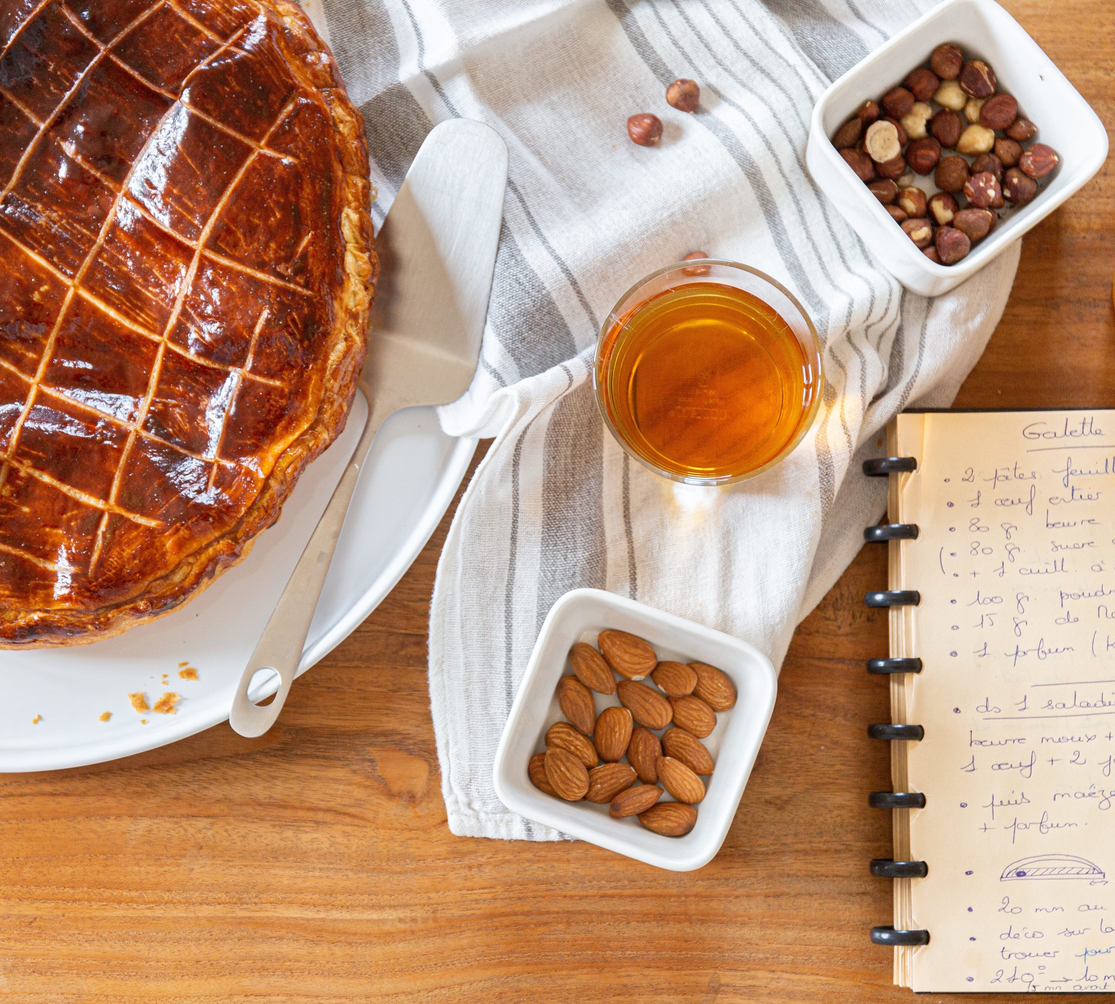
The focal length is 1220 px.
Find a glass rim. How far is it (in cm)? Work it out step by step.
Pixel: (811, 347)
Opposite edges: (596, 345), (822, 395)
Span in the image = √((822 - 596)² + (395 - 345)²) = 231 px
Actual span ≈ 8.0 cm
Depth = focal length · actual span / span in the image = 1220 · 8.0 / 231 = 42.3 cm
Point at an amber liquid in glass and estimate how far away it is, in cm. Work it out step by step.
Pixel: (706, 380)
Opposite edges: (601, 358), (811, 405)
Span in the image = √((811 - 601)² + (405 - 358)²) = 215 px
Actual span ≈ 7.7 cm
Depth = focal length · actual span / span in the image = 1220 · 7.7 / 215 = 43.7 cm
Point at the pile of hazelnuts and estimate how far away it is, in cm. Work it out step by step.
Pixel: (944, 149)
Opposite edges: (884, 96), (1022, 205)
Span in the image = √((1022 - 884)² + (205 - 96)²) = 176 px
Actual span ≈ 6.3 cm
Depth = focal length · actual span / span in the image = 1220 · 6.3 / 176 = 43.7 cm
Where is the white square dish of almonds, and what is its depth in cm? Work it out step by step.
Pixel: (636, 723)
Opposite edges: (522, 681), (745, 779)
Span in the image = √((745 - 522)² + (779 - 681)²) = 244 px
Actual span ≈ 8.6 cm
Depth = focal length · actual span / span in the image = 1220 · 8.6 / 244 = 43.0 cm
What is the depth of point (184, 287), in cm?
38.9
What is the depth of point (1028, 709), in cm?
44.1
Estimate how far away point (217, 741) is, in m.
0.450
